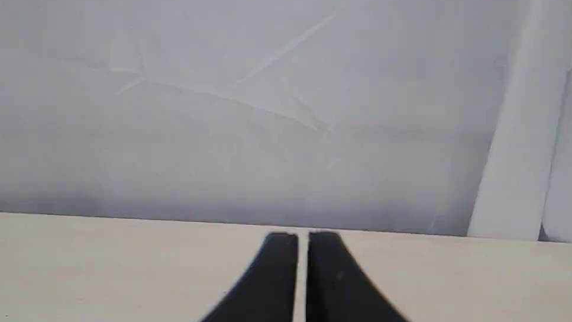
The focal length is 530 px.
Distance of the spot at pixel column 262, row 284 relative to the spot at pixel column 540, row 150? Answer in inches.
26.3 inches
Distance of the spot at pixel column 229, row 211 relative to the spot at pixel column 462, row 160? Answer in inches.
13.0 inches
Distance of the spot at pixel column 44, row 51 relative to the spot at pixel column 178, row 196? Answer in inches.
9.9 inches
Between the spot at pixel column 229, row 211 and the spot at pixel column 262, row 284, which is further from where the shot was taken?
the spot at pixel column 229, row 211
Work out how far the spot at pixel column 44, row 51 is from the camera's viewpoint. Answer in inches.
26.5 inches
How much distance separates the camera from the spot at pixel column 540, row 150? Answer in inches.
26.5 inches
Guess how far the spot at pixel column 178, row 196 is from the lens. Answer in inches.
29.1 inches
At what distance from the camera does the spot at pixel column 566, row 147 appear? Answer in inches.
26.5 inches
